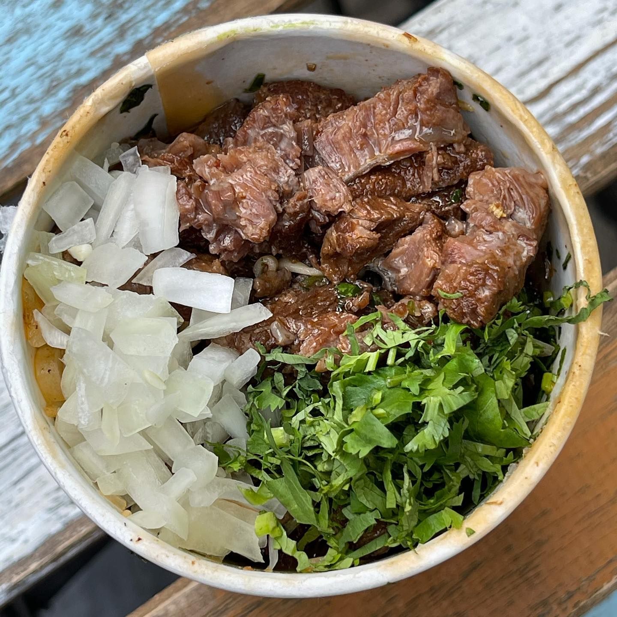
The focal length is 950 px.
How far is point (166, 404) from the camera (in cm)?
18.8
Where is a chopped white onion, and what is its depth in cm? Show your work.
Location: (227, 323)
Opposite edges: (179, 338), (268, 309)
Apparent size = √((268 - 179)² + (338 - 309)²) = 94 px
True size ≈ 1.9 cm
Distance = focal length × true size / apparent size = 950 × 1.9 / 94 = 19.2 cm
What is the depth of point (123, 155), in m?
0.20
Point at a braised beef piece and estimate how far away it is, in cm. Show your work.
Location: (492, 243)
Opposite edges: (459, 321), (524, 170)
Apparent size = √((524 - 459)² + (321 - 170)²) = 164 px
True size ≈ 3.3 cm
Distance = focal length × true size / apparent size = 950 × 3.3 / 164 = 19.1 cm
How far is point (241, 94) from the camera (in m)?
0.21
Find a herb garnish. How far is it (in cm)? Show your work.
Location: (397, 426)
Opposite edges: (252, 500), (607, 300)
Apparent size = √((607 - 252)² + (500 - 300)²) = 407 px
True size ≈ 8.0 cm
Distance = focal length × true size / apparent size = 950 × 8.0 / 407 = 18.7 cm
